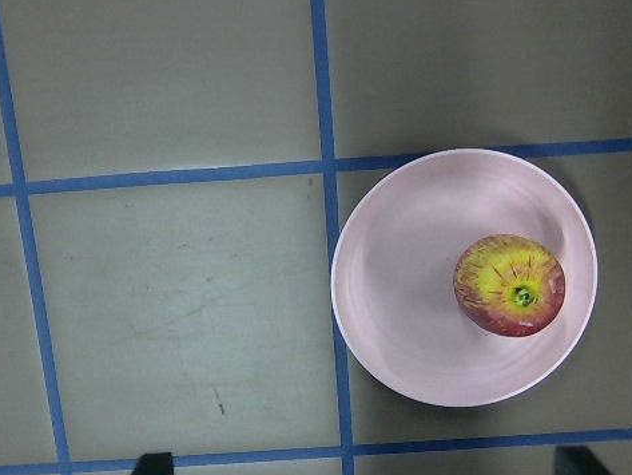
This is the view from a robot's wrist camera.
Operator: What's the range from the camera to point (194,463)?
[1] 186 mm
[2] 111 mm
[3] 313 mm
[4] 526 mm
Robot: 4
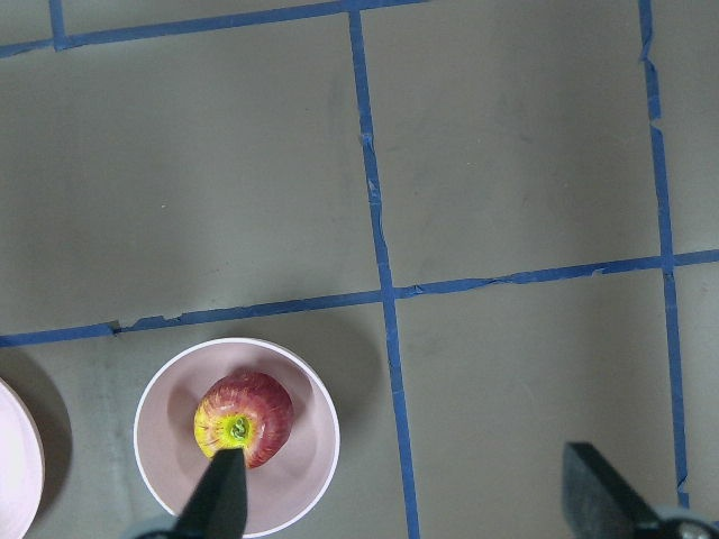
Operator: What's the range from the camera to point (154,29)?
[1] 1471 mm
[2] 786 mm
[3] 420 mm
[4] 225 mm
Robot: 3
